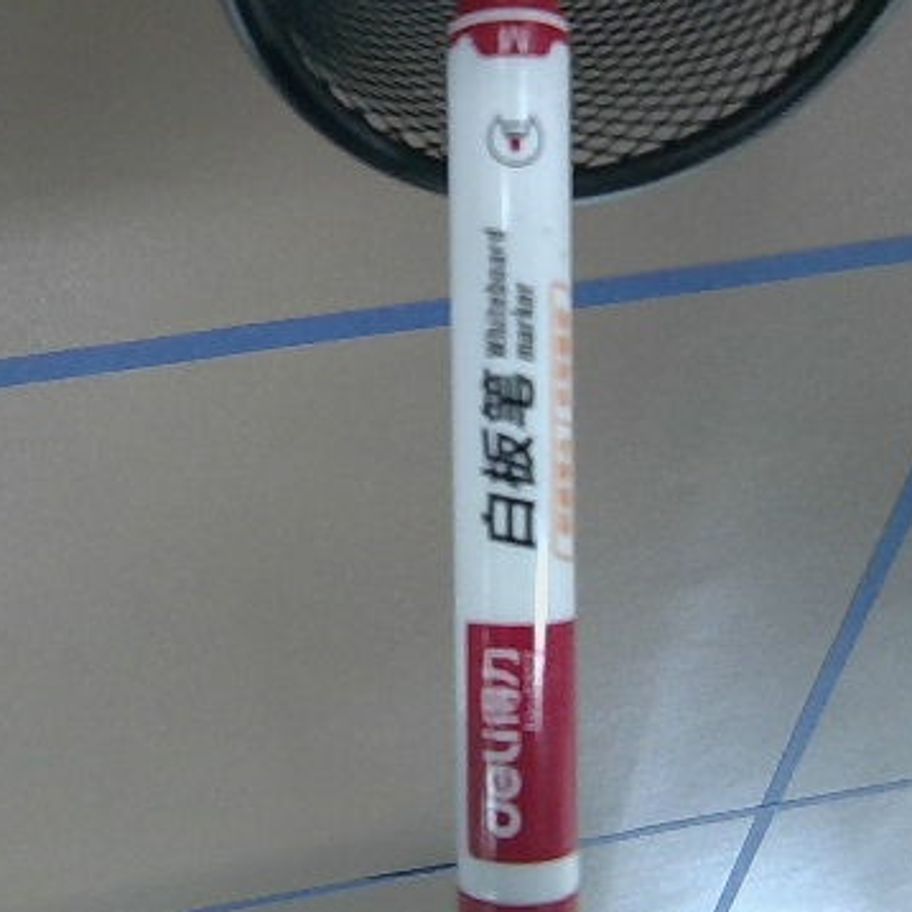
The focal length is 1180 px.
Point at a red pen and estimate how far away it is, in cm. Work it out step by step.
Pixel: (513, 457)
Edges: (452, 482), (575, 480)
Size in the image = sqrt((575 - 452)**2 + (482 - 480)**2) = 123 px
True size ~ 1.4 cm
Distance from the camera = focal length * true size / size in the image = 1180 * 1.4 / 123 = 13.4 cm
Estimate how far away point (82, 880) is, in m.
0.582
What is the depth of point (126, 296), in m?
0.314
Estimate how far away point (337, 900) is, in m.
0.649
